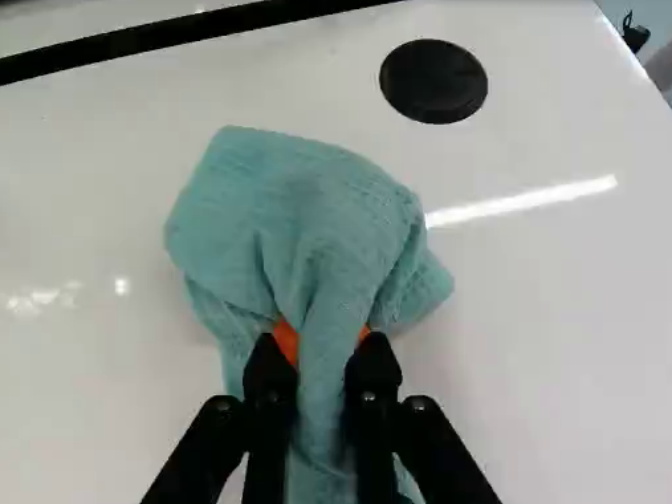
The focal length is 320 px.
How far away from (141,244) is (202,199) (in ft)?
0.288

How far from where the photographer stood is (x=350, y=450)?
4.78 inches

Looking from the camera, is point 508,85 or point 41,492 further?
point 508,85

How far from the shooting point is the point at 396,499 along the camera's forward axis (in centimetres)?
9.0

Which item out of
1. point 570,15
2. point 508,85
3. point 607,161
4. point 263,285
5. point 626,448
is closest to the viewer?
point 263,285

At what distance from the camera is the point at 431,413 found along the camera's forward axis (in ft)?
0.388

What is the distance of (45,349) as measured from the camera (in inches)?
7.56

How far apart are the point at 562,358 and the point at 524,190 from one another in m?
0.123

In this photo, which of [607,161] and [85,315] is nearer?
[85,315]

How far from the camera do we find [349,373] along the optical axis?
121 millimetres

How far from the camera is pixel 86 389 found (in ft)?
0.609

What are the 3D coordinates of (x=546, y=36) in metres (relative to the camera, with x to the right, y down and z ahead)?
(0.190, -0.194, 0.304)

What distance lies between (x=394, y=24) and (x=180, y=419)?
364 mm

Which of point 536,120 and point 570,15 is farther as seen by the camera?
point 570,15

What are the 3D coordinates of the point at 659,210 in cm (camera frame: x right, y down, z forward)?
(24.4, -3.1, 25.0)

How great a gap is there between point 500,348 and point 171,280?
22.5 centimetres

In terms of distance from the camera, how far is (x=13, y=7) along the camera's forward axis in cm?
29.0

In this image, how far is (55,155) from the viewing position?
24.2 cm

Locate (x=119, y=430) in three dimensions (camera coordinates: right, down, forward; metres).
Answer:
(-0.132, 0.109, 0.179)

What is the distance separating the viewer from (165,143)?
0.822 ft

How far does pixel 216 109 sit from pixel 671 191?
0.365m

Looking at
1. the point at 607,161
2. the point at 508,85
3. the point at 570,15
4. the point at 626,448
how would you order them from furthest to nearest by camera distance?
the point at 570,15
the point at 508,85
the point at 607,161
the point at 626,448

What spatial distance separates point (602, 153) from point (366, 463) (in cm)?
29.8
